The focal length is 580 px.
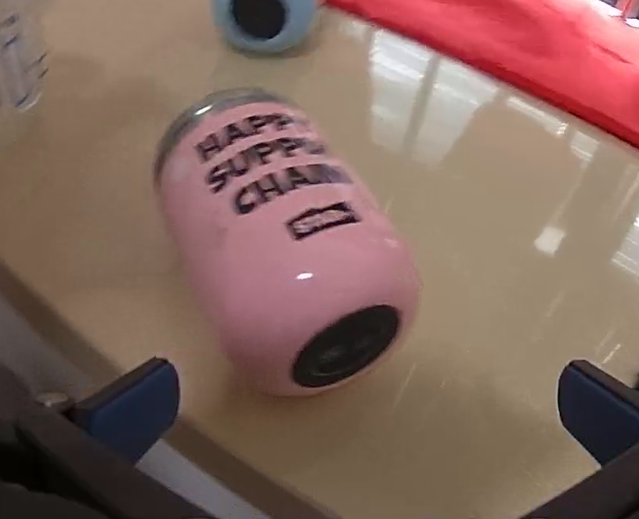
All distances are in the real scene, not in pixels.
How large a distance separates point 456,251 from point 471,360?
0.237 ft

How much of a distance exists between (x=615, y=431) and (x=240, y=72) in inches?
14.67

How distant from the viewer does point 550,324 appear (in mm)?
285

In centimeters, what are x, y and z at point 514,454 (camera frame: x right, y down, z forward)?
(8.2, 8.5, 22.9)

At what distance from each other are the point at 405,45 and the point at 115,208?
320 mm

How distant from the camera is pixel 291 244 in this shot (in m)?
0.18

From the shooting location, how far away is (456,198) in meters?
0.35

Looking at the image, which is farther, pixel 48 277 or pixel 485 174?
pixel 485 174

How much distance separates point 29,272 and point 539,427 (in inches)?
9.68

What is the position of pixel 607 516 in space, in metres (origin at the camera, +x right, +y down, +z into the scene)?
(0.033, 0.031, 0.058)

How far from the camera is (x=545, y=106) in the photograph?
0.46 meters

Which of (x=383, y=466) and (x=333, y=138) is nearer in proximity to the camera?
(x=383, y=466)

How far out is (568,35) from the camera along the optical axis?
1.885 ft

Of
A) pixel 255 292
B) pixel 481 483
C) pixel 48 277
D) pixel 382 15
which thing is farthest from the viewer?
pixel 382 15

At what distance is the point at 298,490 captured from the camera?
207mm

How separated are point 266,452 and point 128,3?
42.3 centimetres

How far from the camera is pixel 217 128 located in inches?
8.57

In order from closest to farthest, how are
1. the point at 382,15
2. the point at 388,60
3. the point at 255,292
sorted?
the point at 255,292 → the point at 388,60 → the point at 382,15

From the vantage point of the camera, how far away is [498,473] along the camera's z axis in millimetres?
221

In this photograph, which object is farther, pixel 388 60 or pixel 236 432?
pixel 388 60

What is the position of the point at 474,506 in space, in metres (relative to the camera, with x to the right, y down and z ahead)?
(0.059, 0.099, 0.210)

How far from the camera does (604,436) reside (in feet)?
0.33

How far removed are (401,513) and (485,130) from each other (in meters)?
0.30
